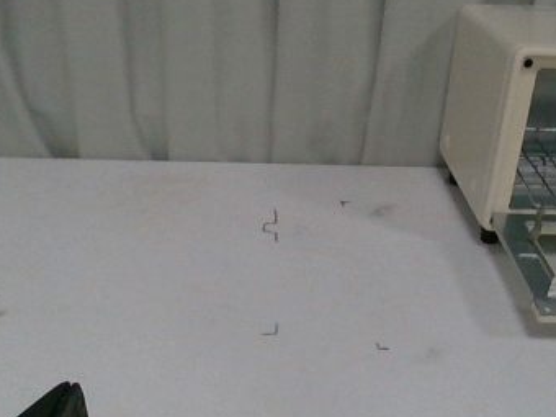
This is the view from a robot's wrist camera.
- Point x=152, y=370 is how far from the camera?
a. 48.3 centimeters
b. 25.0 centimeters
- a
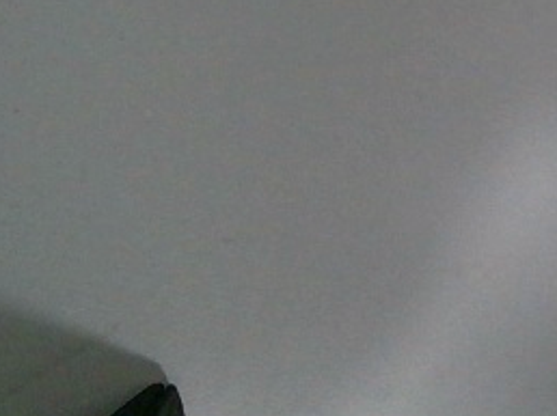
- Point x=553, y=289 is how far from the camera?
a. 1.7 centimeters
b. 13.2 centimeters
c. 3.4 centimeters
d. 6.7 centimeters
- b
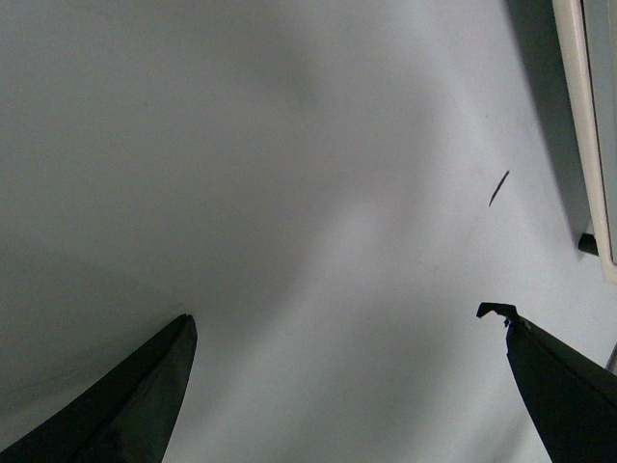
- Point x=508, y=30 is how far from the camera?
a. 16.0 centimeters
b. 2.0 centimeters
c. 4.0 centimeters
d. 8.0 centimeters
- a
